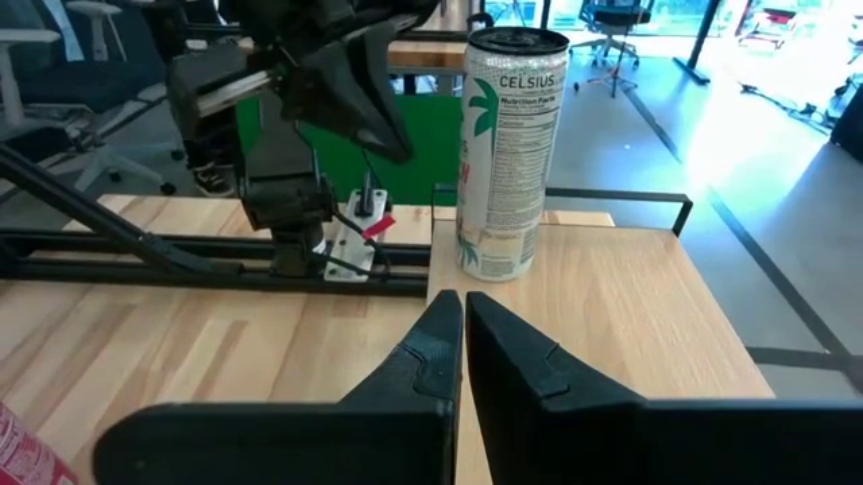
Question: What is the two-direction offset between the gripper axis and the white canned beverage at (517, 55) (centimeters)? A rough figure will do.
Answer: Right: 3 centimeters, then up: 6 centimeters

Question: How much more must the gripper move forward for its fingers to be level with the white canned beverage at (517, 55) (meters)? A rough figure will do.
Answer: ~0.15 meters

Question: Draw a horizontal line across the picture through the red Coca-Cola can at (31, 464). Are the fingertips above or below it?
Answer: Above

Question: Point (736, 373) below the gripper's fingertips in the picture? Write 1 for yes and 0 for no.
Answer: 1

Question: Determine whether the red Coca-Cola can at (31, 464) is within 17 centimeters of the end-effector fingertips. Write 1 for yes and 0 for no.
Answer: 0

